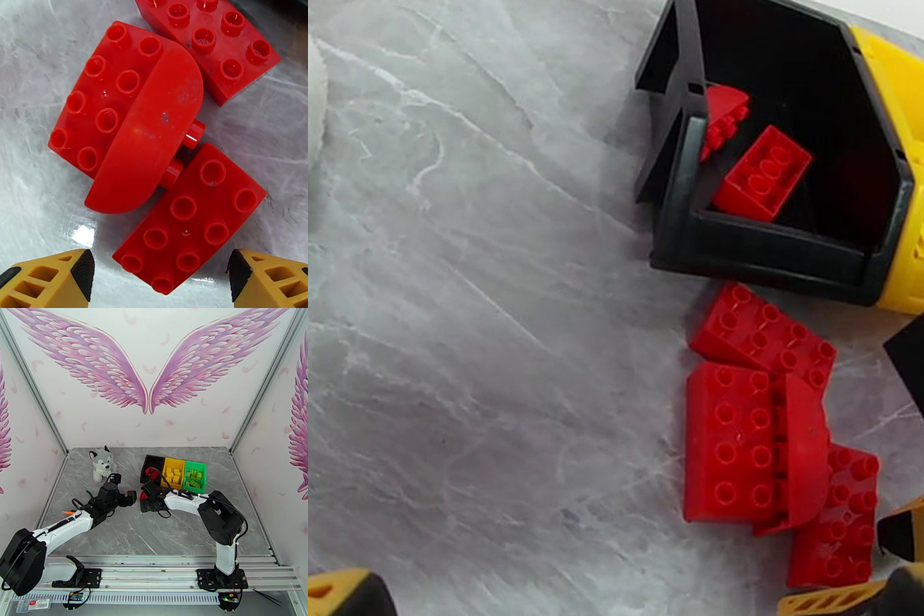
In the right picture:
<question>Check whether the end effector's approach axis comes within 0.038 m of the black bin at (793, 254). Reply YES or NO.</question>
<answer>NO</answer>
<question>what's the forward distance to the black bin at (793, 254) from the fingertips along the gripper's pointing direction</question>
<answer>Roughly 0.181 m ahead of the tips.</answer>
